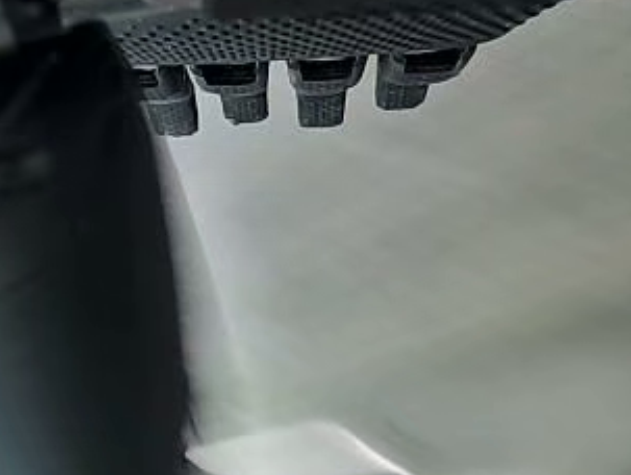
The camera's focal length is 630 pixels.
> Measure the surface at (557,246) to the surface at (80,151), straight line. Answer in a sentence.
A string stretched from the surface at (557,246) to the surface at (80,151) would measure 0.714 metres.
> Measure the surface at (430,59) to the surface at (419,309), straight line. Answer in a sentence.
A string stretched from the surface at (430,59) to the surface at (419,309) would measure 0.736 metres.
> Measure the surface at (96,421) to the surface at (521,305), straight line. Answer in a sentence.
A string stretched from the surface at (96,421) to the surface at (521,305) would measure 0.733 metres.
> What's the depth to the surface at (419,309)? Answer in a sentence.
The range from the camera to the surface at (419,309) is 0.832 metres.
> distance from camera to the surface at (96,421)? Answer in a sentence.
From the lens, the surface at (96,421) is about 0.054 metres away.
